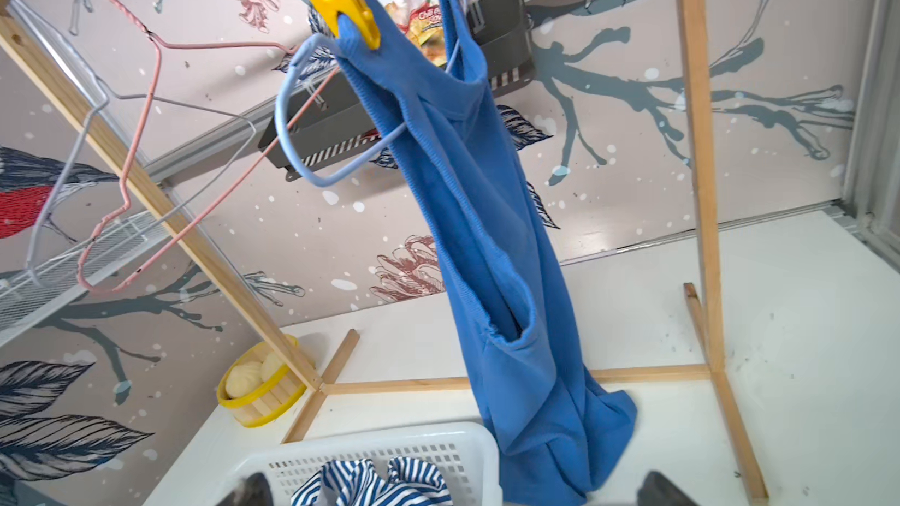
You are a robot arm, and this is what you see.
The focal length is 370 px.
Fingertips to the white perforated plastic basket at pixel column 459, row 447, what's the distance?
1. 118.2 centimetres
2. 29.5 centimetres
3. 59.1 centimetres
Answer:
2
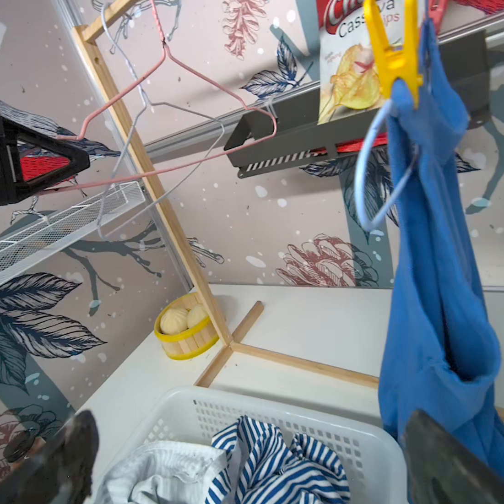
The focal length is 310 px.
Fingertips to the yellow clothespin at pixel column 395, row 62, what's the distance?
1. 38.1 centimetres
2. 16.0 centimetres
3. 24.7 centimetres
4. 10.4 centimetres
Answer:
2
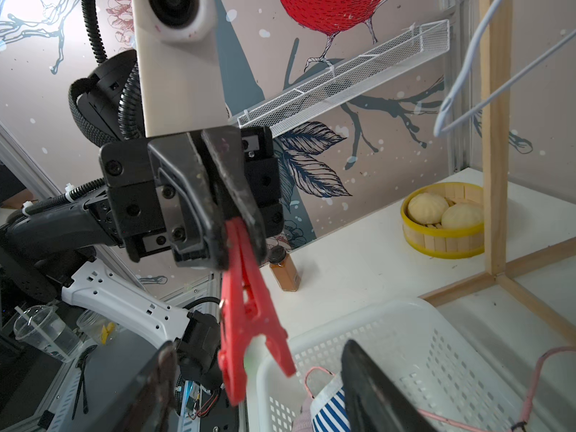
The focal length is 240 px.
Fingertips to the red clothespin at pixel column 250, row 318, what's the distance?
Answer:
2.5 centimetres
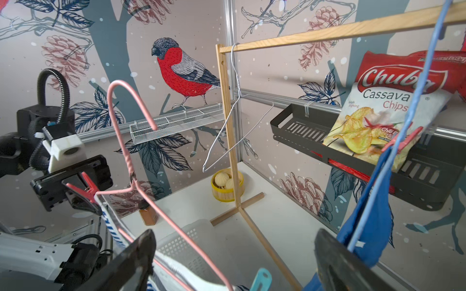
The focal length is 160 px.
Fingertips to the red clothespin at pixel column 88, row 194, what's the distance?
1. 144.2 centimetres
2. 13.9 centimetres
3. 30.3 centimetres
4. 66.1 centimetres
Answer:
3
